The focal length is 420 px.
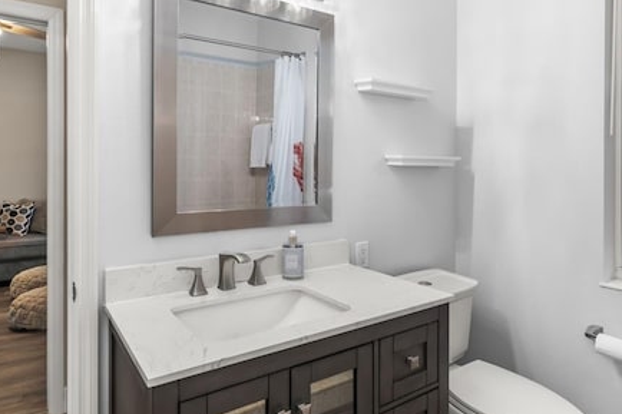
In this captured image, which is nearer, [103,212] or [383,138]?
[103,212]

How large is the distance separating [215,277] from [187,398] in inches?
22.4

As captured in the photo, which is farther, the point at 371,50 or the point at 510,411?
the point at 371,50

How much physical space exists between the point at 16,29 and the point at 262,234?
367cm

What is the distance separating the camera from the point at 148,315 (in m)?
1.18

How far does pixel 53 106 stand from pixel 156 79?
1.07 meters

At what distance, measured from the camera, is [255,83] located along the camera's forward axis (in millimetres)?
1536

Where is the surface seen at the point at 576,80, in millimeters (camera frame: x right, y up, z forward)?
(1089, 523, 1760)

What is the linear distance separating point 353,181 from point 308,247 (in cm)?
36

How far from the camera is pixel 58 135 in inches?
80.5

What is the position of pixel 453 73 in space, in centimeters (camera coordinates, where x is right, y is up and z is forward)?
(75, 70, 221)

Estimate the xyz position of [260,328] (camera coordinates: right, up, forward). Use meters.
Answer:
(-0.17, -0.40, 1.41)

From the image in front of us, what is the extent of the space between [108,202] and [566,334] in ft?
6.16

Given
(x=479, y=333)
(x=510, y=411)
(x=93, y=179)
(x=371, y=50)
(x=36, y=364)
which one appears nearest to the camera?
(x=93, y=179)

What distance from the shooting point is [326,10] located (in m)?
1.69

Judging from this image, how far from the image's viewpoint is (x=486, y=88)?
6.89 feet

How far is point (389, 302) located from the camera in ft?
4.33

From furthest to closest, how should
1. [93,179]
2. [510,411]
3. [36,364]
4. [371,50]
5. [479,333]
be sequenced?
[36,364], [479,333], [371,50], [510,411], [93,179]

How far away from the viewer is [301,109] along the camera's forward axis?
5.47 ft

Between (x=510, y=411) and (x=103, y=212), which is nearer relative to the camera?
(x=103, y=212)

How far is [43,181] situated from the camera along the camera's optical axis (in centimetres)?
515

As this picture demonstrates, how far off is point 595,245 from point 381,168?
0.89 metres

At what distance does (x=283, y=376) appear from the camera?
104 centimetres
